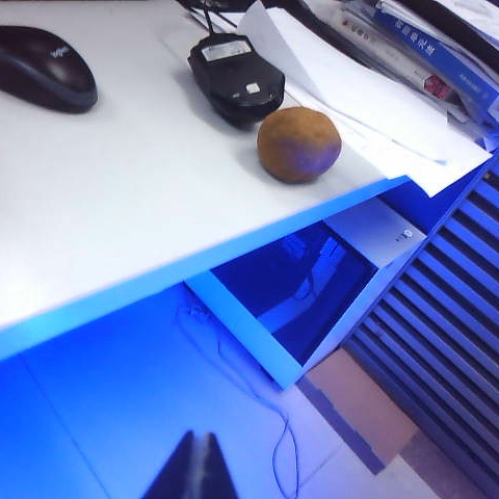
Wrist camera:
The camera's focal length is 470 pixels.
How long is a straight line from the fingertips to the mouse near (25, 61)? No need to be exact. 12 inches.
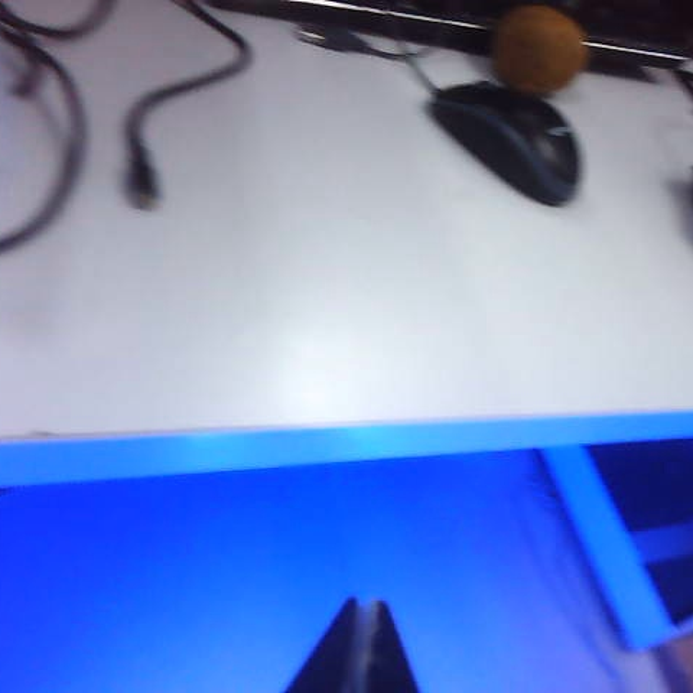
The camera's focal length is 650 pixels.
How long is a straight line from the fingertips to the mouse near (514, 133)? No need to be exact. 13 inches.
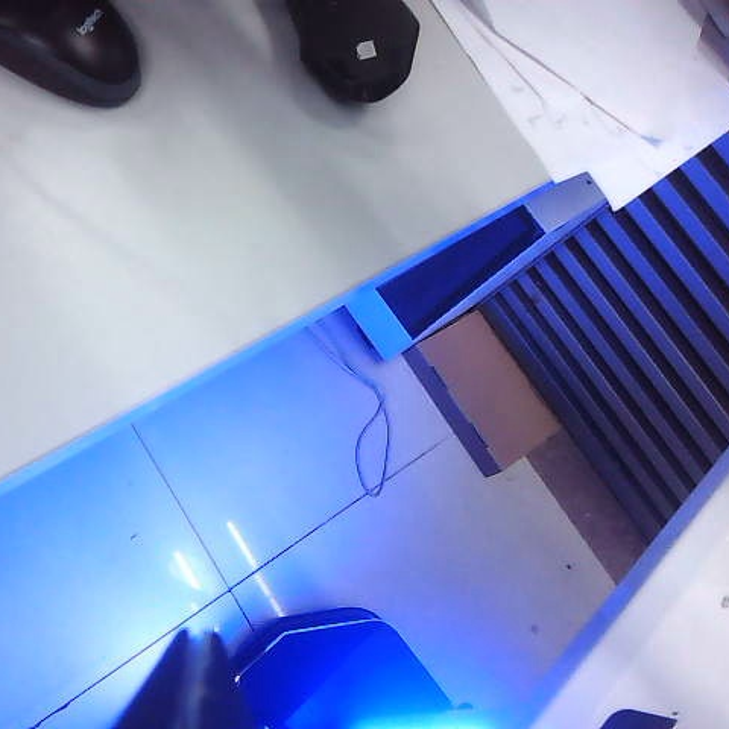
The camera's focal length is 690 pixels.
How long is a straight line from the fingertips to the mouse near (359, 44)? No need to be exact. 15 inches.
